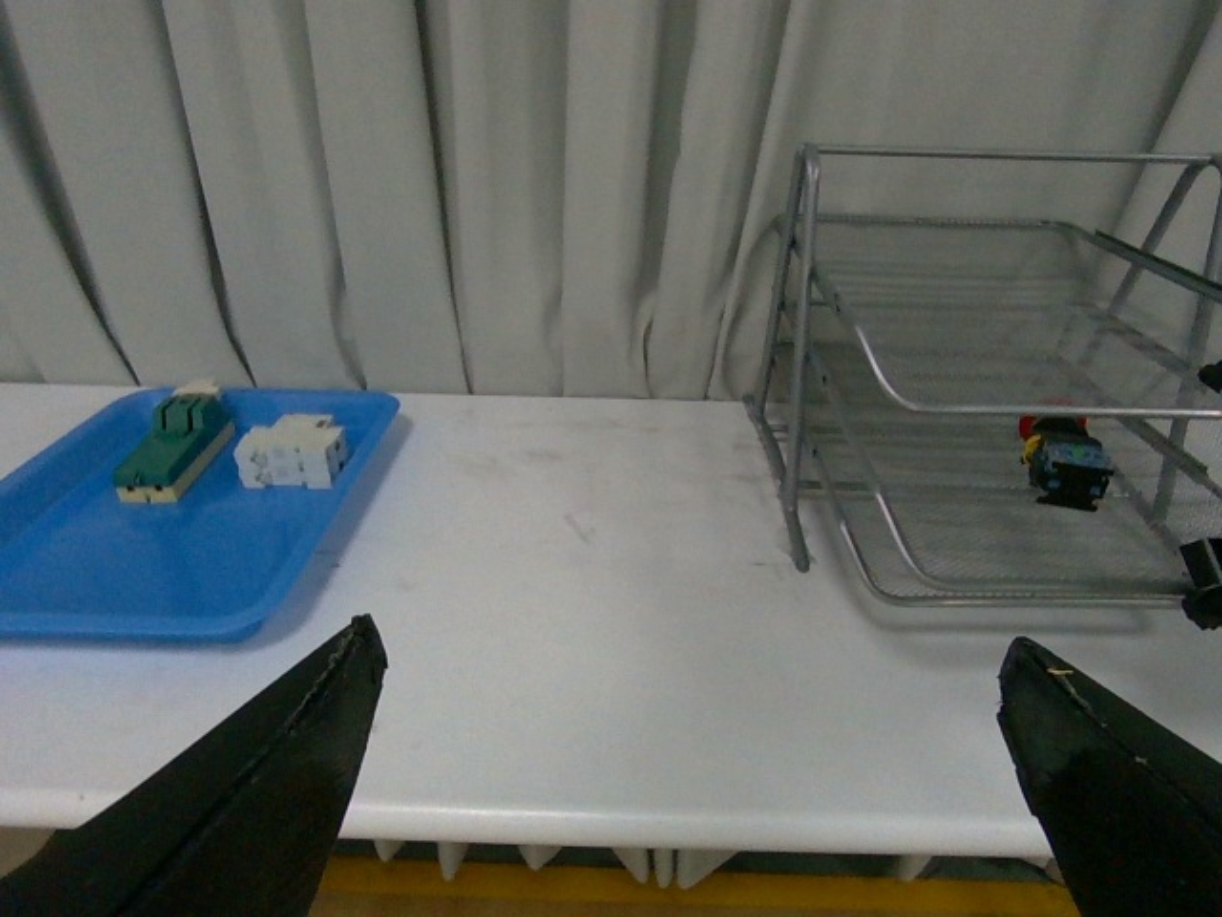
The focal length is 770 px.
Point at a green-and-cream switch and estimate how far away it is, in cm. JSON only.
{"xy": [174, 446], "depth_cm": 60.7}
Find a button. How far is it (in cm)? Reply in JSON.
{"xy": [1064, 461], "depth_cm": 43.7}
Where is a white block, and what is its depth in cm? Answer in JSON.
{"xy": [293, 453], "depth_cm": 59.2}
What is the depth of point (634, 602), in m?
0.505
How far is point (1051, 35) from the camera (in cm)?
57.0
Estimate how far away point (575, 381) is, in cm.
74.7
